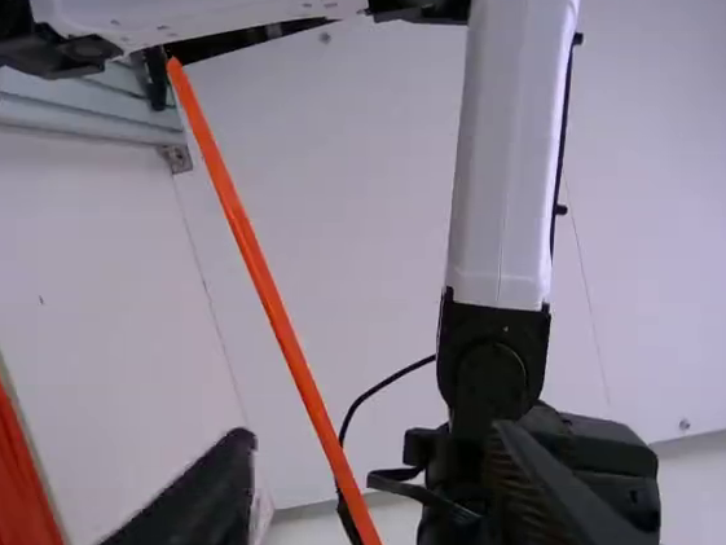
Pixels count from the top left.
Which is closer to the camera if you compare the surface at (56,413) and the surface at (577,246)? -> surface at (56,413)
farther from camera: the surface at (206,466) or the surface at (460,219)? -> surface at (460,219)
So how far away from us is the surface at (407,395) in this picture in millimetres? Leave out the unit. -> 856
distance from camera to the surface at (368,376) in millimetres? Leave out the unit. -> 855
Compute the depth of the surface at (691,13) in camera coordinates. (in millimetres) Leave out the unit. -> 708
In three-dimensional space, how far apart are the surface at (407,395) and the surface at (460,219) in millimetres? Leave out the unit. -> 627
